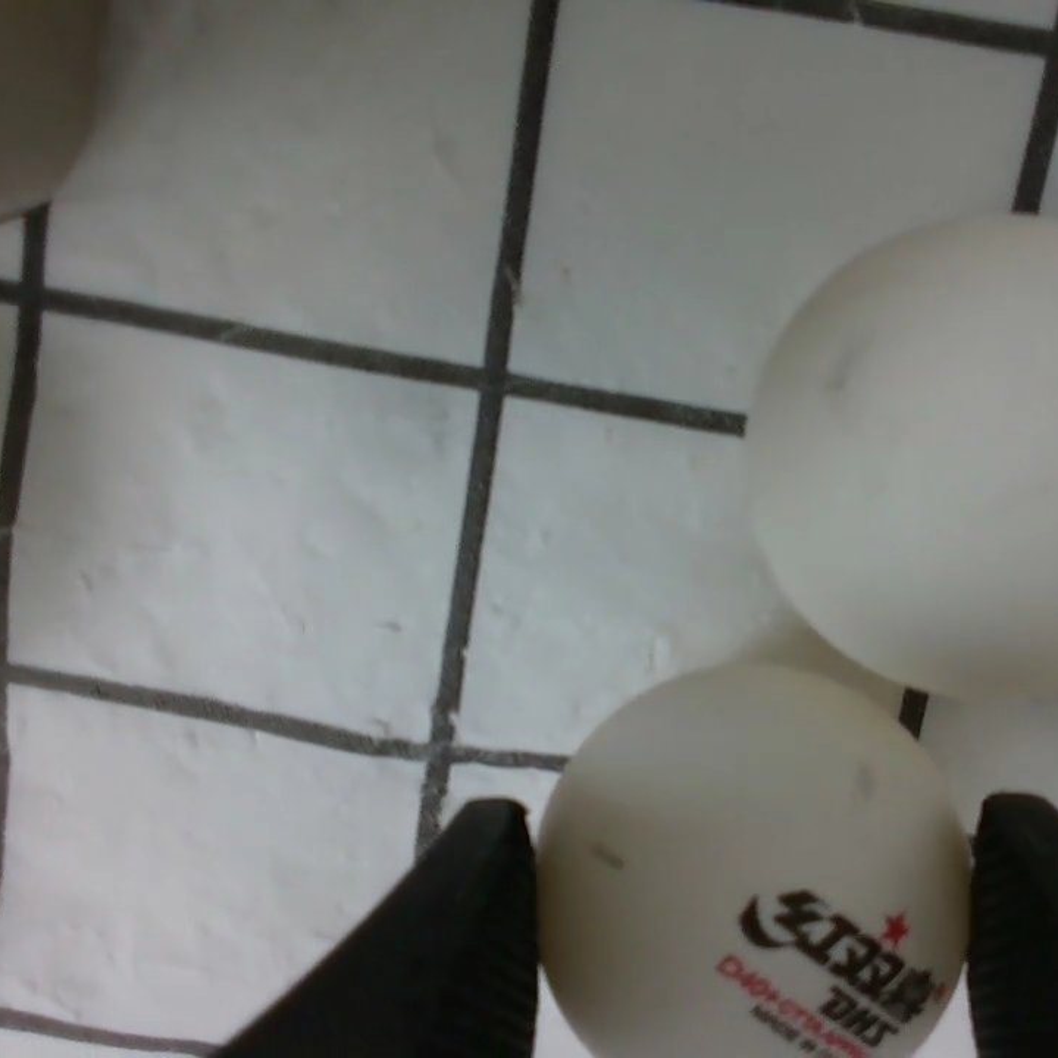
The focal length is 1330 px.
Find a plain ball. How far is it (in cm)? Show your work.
Location: (994, 416)
Edges: (977, 216), (1012, 694)
Size in the image = √((1012 - 977)² + (694 - 216)²) = 479 px
Real size ≈ 3.8 cm
Depth = focal length × real size / size in the image = 1330 × 3.8 / 479 = 10.6 cm
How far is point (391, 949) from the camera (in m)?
0.089
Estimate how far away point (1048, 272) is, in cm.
10.1
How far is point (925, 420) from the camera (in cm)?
9.9
